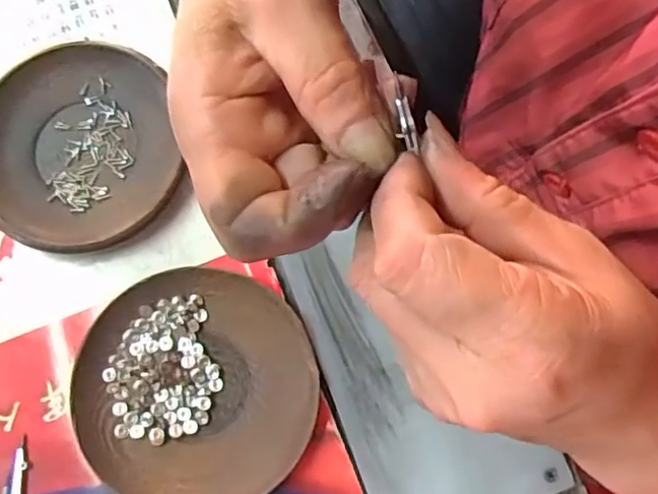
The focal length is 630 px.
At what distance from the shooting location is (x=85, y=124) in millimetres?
340

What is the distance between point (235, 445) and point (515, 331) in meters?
0.191

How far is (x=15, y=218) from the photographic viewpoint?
317mm

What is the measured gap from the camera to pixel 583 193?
23.6 centimetres

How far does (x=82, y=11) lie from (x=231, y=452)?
10.28 inches

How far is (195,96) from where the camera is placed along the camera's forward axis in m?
0.176

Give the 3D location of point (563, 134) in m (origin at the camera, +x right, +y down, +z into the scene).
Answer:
(0.087, -0.042, 0.236)

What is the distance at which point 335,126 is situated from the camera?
178 mm

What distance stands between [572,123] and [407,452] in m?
0.168

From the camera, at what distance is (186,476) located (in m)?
0.296

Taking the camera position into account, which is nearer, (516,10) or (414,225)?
(414,225)

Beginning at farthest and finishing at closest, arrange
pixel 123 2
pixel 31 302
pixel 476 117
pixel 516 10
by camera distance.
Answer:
1. pixel 123 2
2. pixel 31 302
3. pixel 476 117
4. pixel 516 10

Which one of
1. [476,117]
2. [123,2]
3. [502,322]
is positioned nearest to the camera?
[502,322]

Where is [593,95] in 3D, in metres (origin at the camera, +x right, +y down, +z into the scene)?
(0.091, -0.052, 0.218)

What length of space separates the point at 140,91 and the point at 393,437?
0.223 metres

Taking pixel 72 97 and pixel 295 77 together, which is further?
pixel 72 97

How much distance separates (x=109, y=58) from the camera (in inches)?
13.37

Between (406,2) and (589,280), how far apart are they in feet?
1.120

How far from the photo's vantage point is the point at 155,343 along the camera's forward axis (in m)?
0.306

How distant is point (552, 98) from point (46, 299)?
0.260m

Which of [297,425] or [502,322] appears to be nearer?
[502,322]

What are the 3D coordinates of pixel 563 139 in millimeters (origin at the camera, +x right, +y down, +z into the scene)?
(87, -40, 236)

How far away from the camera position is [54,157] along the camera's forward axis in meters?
0.336
